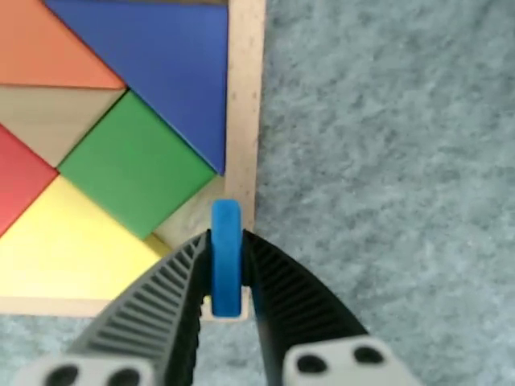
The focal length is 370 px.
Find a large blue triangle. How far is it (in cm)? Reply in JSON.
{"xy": [165, 47], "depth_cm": 9.8}
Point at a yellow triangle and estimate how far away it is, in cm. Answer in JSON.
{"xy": [65, 251], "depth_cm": 12.4}
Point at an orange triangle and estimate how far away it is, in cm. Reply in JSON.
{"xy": [42, 54], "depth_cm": 9.8}
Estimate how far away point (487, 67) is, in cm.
10.9
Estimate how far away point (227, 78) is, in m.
0.102
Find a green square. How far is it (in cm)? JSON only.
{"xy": [131, 165], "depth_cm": 11.1}
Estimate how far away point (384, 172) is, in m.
0.123
